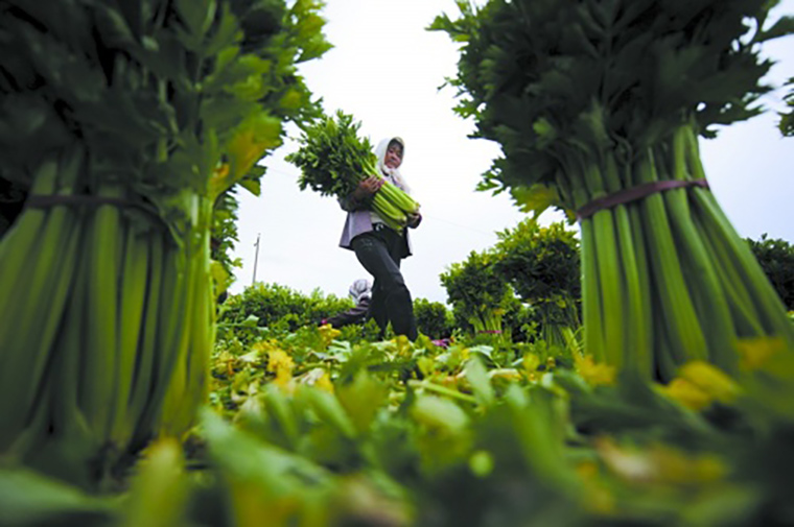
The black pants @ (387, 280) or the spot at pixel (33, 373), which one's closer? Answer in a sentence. Looking at the spot at pixel (33, 373) and the black pants @ (387, 280), what sits nearer the lens is the spot at pixel (33, 373).
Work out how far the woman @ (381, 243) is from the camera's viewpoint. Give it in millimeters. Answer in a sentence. The camera sees the woman @ (381, 243) at a depth of 3303 mm.
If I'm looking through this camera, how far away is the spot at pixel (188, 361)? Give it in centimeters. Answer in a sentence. The camera sees the spot at pixel (188, 361) at a depth of 114.6 cm.
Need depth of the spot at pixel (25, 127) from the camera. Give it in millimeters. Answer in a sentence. The spot at pixel (25, 127) lies at roughly 1048 mm from the camera.
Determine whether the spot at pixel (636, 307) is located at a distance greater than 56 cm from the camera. yes
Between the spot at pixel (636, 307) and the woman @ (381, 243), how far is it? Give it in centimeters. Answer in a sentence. The real-world distance between the woman @ (381, 243) and the spot at pixel (636, 307) is approximately 220.5 cm.
